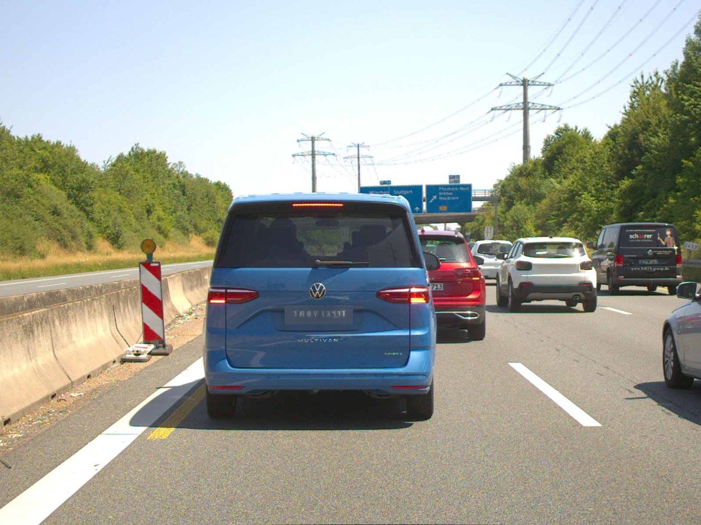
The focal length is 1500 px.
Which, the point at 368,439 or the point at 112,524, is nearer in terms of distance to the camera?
the point at 112,524

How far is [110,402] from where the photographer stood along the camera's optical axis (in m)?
13.6

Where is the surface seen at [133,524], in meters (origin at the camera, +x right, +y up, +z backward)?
(-1.13, -1.37, -7.89)

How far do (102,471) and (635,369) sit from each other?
904cm

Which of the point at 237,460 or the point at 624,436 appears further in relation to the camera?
the point at 624,436

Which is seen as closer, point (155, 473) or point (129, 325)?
point (155, 473)

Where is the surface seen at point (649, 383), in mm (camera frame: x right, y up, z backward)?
(3105, -1244, -15547)

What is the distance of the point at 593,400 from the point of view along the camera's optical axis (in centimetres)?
1387

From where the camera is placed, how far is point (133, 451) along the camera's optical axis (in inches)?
418

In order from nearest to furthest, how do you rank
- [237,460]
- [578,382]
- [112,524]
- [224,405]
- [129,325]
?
[112,524] < [237,460] < [224,405] < [578,382] < [129,325]

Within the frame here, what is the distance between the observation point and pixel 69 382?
1433 cm

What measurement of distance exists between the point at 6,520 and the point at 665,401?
741cm

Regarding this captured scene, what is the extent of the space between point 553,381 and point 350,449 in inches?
213

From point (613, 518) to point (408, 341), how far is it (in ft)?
12.4

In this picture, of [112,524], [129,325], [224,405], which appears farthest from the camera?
[129,325]

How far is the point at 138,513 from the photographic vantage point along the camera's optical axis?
327 inches

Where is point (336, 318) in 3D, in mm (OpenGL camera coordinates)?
(-109, -432, -11690)

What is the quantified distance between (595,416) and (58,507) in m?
5.56

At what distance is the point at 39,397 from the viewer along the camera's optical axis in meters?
13.0

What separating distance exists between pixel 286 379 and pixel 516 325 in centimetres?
1417

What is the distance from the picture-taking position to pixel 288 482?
9.37 meters

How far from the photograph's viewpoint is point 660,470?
984 centimetres

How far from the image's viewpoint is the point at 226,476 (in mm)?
9461
